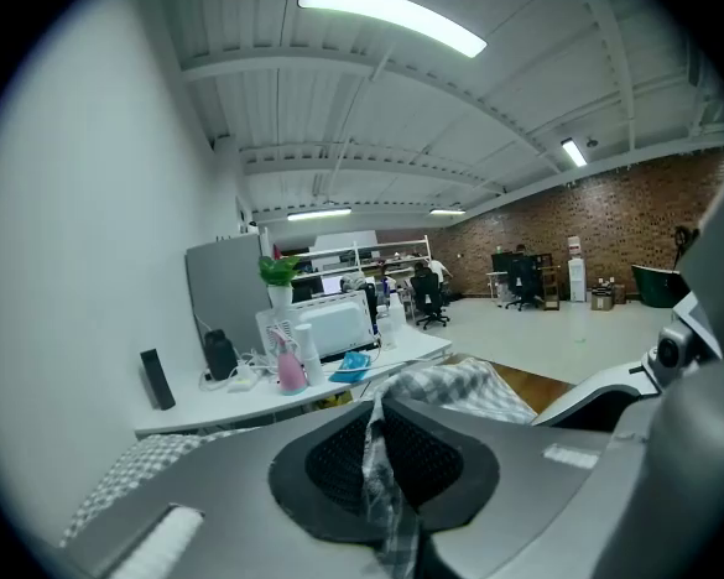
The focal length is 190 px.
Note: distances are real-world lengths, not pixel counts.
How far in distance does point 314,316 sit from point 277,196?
3264mm

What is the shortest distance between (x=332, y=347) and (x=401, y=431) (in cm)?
67.8

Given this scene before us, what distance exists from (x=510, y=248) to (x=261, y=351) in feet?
17.76

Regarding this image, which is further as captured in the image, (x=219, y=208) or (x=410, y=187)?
(x=410, y=187)

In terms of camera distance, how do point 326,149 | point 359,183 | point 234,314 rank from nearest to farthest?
1. point 234,314
2. point 326,149
3. point 359,183

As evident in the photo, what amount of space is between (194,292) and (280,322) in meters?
0.78

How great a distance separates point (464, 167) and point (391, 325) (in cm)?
375.3

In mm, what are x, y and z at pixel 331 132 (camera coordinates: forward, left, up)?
(1887, 380, 1888)

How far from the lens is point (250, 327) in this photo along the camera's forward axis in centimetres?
103.6

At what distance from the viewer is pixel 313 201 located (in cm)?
359.1

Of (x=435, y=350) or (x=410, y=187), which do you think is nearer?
(x=435, y=350)

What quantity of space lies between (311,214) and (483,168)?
11.253ft

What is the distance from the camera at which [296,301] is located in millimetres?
3201

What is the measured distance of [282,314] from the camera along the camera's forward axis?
0.67 metres

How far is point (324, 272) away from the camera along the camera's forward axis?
3.71 metres

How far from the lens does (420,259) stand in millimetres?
4424

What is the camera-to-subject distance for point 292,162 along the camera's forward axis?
7.255ft

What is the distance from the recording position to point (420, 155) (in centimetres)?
254.4

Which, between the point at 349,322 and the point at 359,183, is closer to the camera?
the point at 349,322

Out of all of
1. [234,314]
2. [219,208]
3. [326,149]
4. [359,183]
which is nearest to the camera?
[234,314]

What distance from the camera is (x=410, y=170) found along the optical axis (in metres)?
2.82

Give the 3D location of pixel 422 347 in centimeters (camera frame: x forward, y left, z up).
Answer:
(69.6, -24.1, -22.8)

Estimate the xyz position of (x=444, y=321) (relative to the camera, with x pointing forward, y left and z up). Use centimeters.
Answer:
(333.1, -158.5, -59.3)
